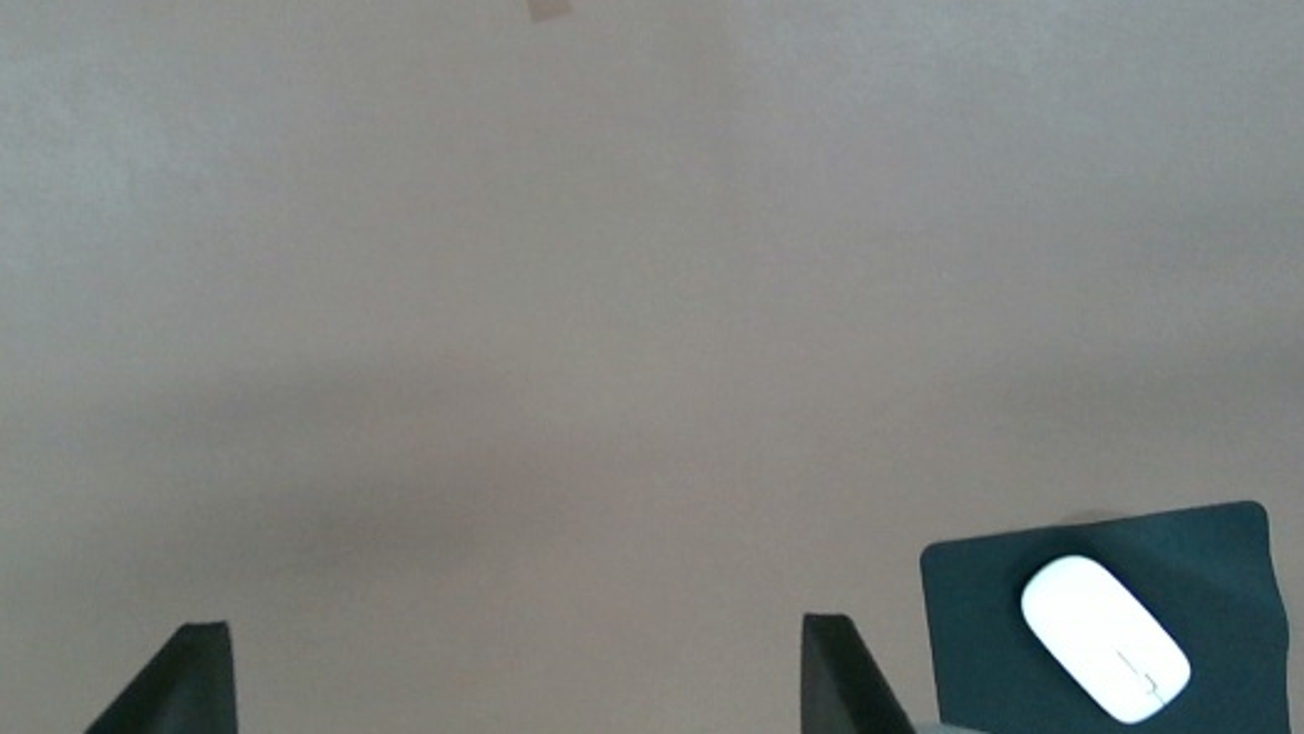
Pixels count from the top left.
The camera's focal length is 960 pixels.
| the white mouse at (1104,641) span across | 0.06 m |
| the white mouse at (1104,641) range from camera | 0.55 m |
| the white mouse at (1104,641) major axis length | 0.11 m |
